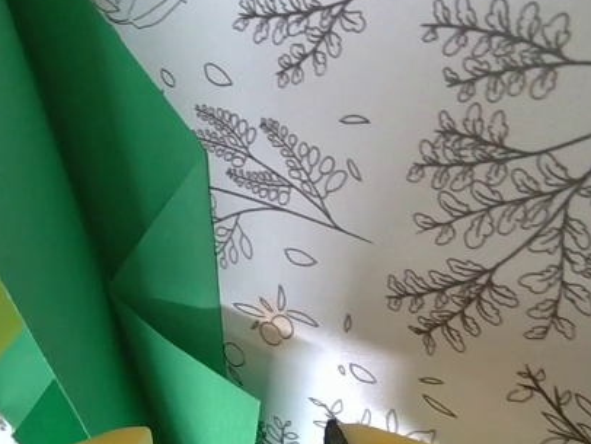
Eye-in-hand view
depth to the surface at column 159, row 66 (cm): 11
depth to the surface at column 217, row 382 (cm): 12
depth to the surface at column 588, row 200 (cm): 8
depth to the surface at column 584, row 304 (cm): 8
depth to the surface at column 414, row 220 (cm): 9
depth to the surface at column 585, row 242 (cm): 8
